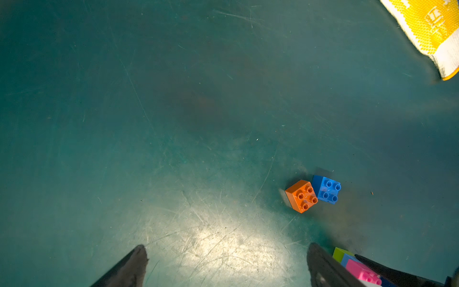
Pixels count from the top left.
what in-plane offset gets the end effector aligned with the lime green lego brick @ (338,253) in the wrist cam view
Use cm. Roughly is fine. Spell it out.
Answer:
seventeen centimetres right and sixteen centimetres down
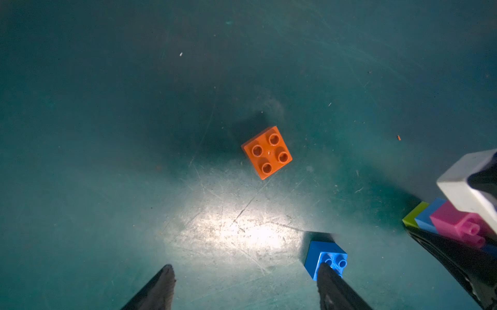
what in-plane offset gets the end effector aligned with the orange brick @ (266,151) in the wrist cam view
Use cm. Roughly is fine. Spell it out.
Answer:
two centimetres right and three centimetres up
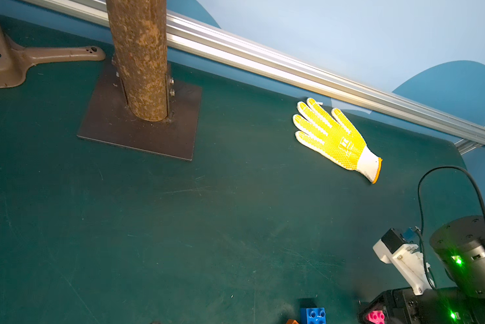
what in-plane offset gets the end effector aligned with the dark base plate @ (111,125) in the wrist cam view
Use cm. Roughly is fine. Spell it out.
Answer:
twenty-three centimetres left and three centimetres up
